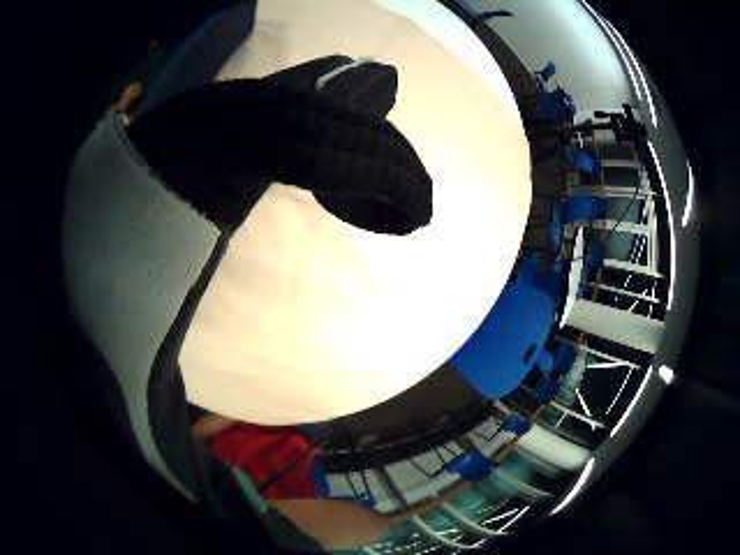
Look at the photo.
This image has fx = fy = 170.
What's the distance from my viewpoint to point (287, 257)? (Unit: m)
0.176 meters
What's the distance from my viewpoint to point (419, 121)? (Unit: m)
0.180 meters
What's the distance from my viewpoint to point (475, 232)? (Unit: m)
0.269 meters
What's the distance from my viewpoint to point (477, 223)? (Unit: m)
0.267 meters
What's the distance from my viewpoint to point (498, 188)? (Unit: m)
0.270 meters
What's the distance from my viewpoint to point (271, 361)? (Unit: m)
0.200 meters
